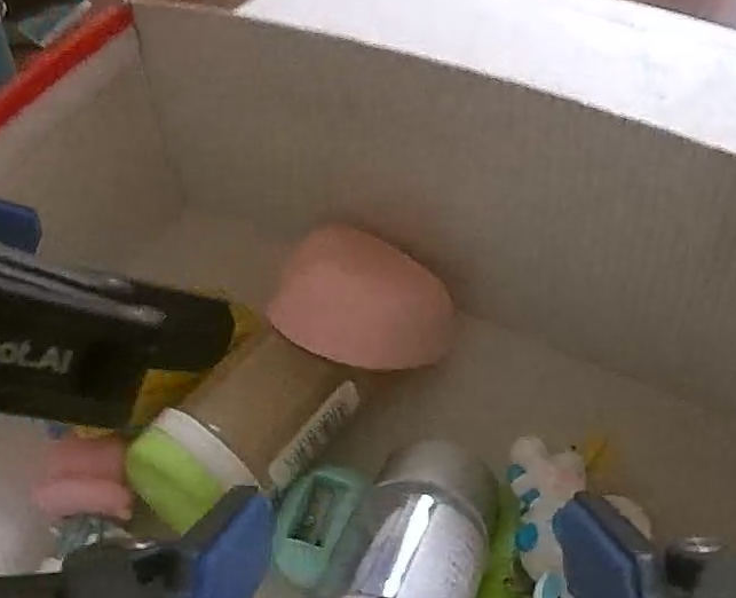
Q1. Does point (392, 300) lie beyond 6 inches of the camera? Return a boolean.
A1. True

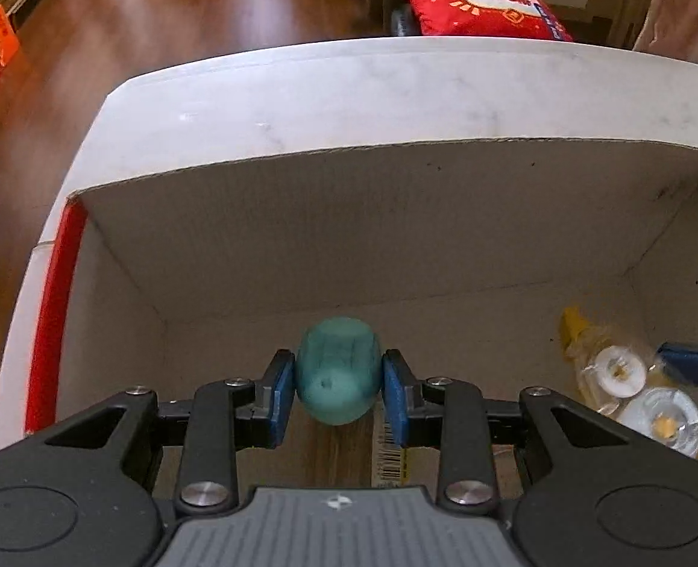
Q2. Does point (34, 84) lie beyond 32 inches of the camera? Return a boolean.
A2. True

